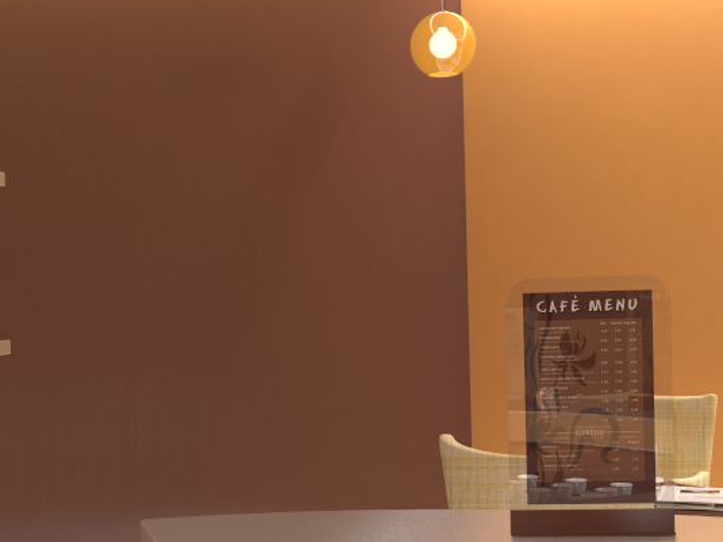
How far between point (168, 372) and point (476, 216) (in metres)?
2.93

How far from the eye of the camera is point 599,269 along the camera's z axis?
655cm

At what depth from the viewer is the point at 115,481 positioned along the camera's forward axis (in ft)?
13.3

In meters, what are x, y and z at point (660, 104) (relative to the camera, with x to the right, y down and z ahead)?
(1.53, -0.85, 6.38)

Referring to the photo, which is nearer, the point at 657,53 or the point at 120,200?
the point at 120,200

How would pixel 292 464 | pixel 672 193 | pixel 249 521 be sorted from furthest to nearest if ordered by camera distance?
pixel 672 193 > pixel 292 464 > pixel 249 521

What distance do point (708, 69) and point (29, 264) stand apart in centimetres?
395

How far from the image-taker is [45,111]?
3.73 meters

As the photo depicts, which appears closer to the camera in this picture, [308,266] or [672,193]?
[308,266]

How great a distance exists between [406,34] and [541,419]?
4.74 meters

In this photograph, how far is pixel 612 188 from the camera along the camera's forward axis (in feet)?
21.4

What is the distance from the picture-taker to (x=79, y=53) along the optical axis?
156 inches

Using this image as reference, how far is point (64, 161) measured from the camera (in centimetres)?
383

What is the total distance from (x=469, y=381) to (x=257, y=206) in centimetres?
228

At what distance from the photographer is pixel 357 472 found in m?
5.87

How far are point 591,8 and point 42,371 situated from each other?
405cm

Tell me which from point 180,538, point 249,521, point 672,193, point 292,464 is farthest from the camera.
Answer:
point 672,193

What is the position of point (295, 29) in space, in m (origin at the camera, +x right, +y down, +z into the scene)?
(-0.30, -1.10, 5.50)

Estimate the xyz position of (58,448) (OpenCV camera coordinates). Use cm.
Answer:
(-96, 56, 372)

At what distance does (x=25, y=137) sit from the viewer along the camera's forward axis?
3.61 m

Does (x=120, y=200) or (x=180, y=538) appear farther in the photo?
(x=120, y=200)

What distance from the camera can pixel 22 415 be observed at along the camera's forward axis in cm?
351

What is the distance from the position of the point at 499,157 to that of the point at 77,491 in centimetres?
374
